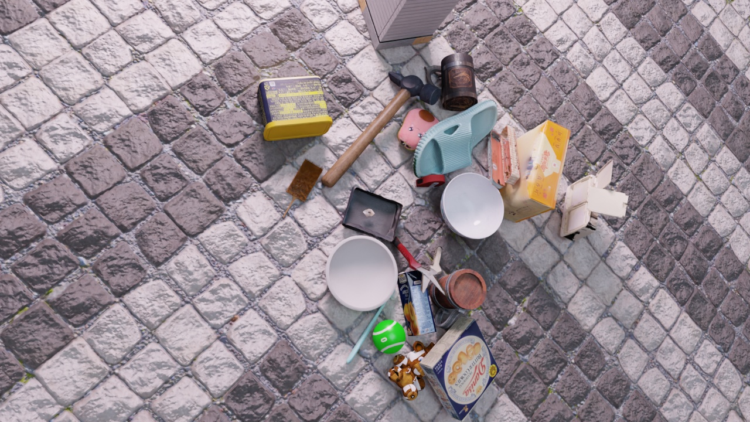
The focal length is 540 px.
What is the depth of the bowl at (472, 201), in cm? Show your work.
Endpoints: (472, 172), (472, 239)
Physical size: about 14.5 cm
Size in the image = 239 - 172 = 67 px
Depth = focal length * physical size / size in the image = 540 * 14.5 / 67 = 116.9 cm
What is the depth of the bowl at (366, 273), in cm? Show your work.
Endpoints: (361, 235), (361, 311)
Physical size: about 15.3 cm
Size in the image = 311 - 235 = 76 px
Depth = focal length * physical size / size in the image = 540 * 15.3 / 76 = 108.7 cm
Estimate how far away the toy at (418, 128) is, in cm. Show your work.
Endpoints: (429, 111), (401, 144)
Physical size: about 9.6 cm
Size in the image = sqrt((429 - 401)^2 + (144 - 111)^2) = 43 px
Depth = focal length * physical size / size in the image = 540 * 9.6 / 43 = 120.6 cm
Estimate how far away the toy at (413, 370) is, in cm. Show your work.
Endpoints: (418, 341), (405, 399)
Physical size: about 11.7 cm
Size in the image = sqrt((418 - 405)^2 + (399 - 341)^2) = 59 px
Depth = focal length * physical size / size in the image = 540 * 11.7 / 59 = 107.1 cm
